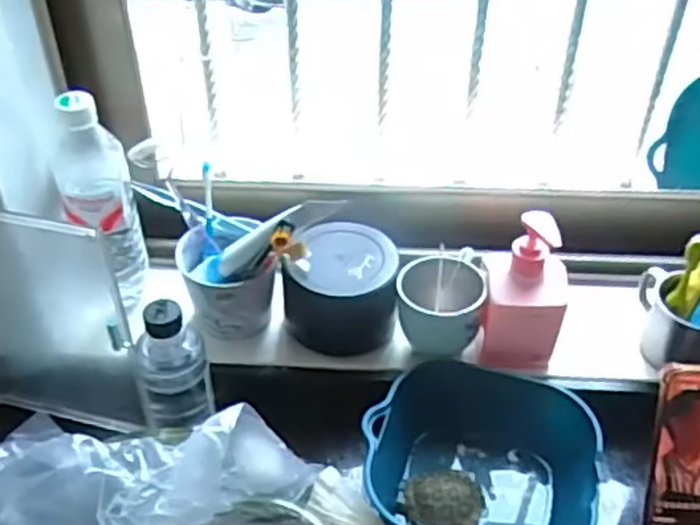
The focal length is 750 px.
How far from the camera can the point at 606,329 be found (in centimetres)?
105.3

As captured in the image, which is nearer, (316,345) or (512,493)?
(512,493)

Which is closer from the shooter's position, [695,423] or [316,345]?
[695,423]

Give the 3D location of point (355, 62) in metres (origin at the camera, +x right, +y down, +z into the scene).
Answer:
(0.006, -0.228, 0.862)

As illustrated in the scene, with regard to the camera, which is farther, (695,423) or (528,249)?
(528,249)

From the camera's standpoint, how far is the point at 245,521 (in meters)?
0.642

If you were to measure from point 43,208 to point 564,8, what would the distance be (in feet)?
1.867

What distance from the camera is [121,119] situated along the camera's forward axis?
2.428ft

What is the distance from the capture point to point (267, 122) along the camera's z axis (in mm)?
918

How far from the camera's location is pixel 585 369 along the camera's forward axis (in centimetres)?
105.2

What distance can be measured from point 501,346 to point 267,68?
42.1cm

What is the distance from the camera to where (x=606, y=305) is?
1.061 meters

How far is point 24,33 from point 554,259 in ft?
1.767

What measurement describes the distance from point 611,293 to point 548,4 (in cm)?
42.7

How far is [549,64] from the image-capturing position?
0.853m

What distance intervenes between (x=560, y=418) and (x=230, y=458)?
280mm

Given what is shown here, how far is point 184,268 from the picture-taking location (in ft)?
2.290

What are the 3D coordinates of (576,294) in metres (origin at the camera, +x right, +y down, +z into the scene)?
(0.316, 0.046, 1.073)

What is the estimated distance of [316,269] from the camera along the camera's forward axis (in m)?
0.682

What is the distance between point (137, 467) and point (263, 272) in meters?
0.219

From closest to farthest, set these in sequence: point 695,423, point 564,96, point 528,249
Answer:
point 695,423 → point 528,249 → point 564,96

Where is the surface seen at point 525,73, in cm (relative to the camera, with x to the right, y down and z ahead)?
(19.8, -21.3, 86.1)

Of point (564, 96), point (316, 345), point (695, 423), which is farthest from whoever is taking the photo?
point (564, 96)
